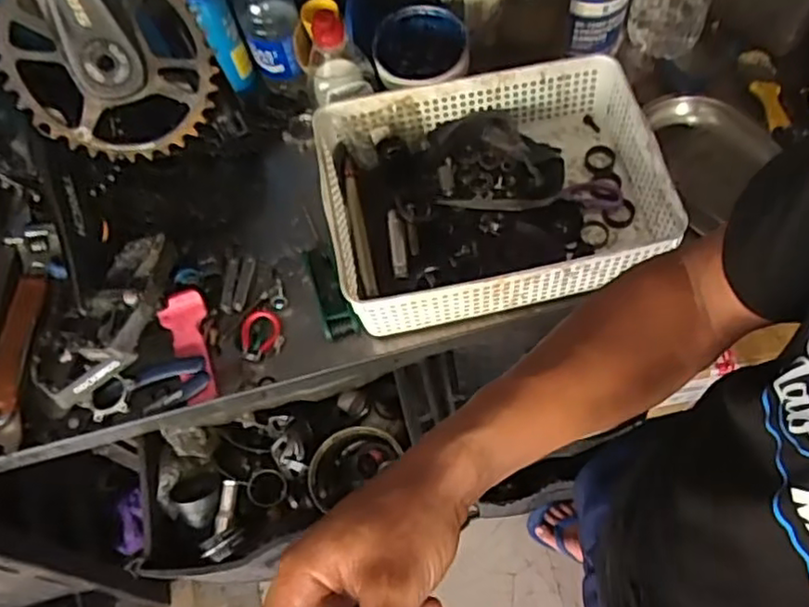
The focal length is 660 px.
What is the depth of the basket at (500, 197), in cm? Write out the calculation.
Opposite edges: (329, 227), (662, 154)
Actual size ≈ 35.6 cm
Size in the image = √((662 - 329)² + (227 - 154)²) = 341 px
Distance = focal length · actual size / size in the image = 660 · 35.6 / 341 = 68.9 cm
